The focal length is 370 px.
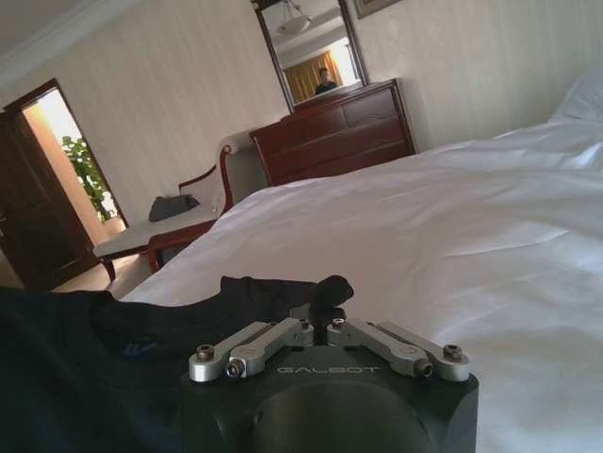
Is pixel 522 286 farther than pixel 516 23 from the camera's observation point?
No

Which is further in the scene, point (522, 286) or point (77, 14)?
point (77, 14)

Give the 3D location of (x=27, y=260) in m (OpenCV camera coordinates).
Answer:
(-3.022, 0.352, 4.096)

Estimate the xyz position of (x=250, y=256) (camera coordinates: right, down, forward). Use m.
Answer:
(-0.094, 0.053, 0.738)

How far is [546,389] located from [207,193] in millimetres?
3569

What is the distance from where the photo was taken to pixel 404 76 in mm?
2843

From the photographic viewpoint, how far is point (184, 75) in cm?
339.9

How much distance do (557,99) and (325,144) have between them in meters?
1.666

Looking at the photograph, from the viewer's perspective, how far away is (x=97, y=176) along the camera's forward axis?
4667mm

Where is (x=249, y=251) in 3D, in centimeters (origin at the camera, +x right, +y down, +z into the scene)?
(-10.1, 4.6, 77.3)

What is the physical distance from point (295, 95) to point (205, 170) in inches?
47.32

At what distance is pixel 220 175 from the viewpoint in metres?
2.796

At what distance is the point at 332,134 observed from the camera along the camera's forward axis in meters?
2.711

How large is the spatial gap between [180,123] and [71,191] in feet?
6.713

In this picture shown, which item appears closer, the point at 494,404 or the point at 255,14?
the point at 494,404

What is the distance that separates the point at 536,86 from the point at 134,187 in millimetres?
3842

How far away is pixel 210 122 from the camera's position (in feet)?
11.436

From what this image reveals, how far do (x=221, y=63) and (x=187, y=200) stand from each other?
4.249ft

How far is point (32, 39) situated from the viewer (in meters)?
3.642

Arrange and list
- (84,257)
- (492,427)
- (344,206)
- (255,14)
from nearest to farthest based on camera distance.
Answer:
(492,427)
(344,206)
(255,14)
(84,257)

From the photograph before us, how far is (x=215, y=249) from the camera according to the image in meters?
0.874

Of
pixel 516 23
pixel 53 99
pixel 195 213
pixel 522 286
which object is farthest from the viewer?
pixel 53 99

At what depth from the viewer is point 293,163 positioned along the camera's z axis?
2884 mm
